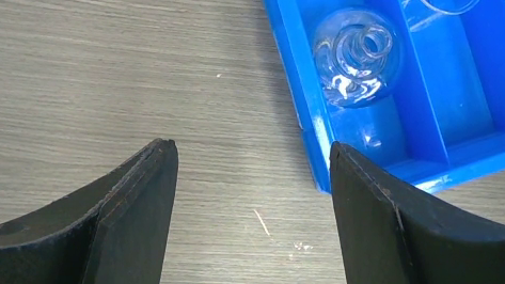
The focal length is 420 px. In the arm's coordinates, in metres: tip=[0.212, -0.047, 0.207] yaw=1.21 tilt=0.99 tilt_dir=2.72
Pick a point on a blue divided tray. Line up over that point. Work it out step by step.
Blue divided tray: pixel (463, 117)
Spot straight below the gripper: (230, 147)
Error right in the image ≈ 0.203 m
Error up in the image ≈ 0.025 m
Image right, in the arm's axes = (cos(yaw), sin(yaw)) = (cos(1.21), sin(1.21)) = (0.353, 0.936)
Image up, in the arm's axes = (-sin(yaw), cos(yaw)) = (-0.936, 0.353)
Move = error right × image right + error up × image up = 0.203 × (0.353, 0.936) + 0.025 × (-0.936, 0.353) = (0.048, 0.199) m
Goal = tip + move = (0.212, -0.047) + (0.048, 0.199) = (0.260, 0.152) m
Length of the move = √(0.048² + 0.199²) = 0.205 m
Lined up before moving (within 0.02 m)? 0.205 ≥ 0.02, so no
